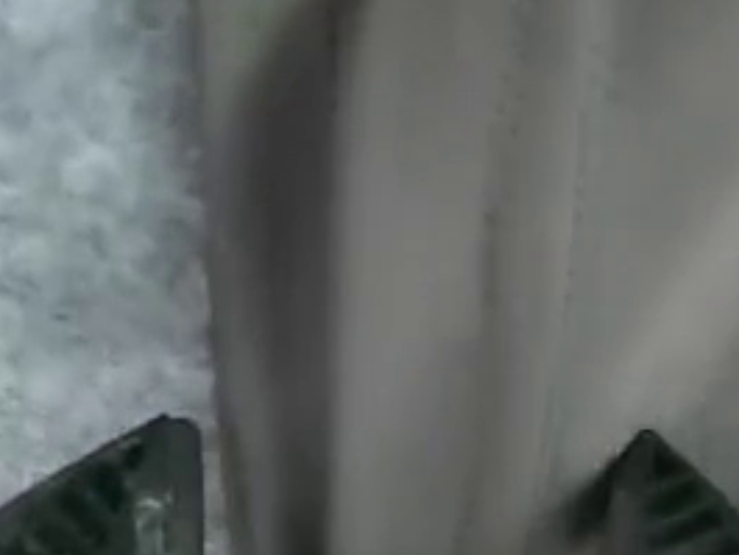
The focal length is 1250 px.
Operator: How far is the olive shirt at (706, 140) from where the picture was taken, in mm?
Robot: around 109mm
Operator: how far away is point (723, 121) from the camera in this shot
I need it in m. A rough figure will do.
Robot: around 0.11m
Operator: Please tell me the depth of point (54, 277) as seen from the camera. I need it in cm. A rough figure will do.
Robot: around 12cm
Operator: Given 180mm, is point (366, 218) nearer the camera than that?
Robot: yep
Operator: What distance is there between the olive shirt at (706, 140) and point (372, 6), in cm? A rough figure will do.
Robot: around 3cm
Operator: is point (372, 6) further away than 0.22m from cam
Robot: nope
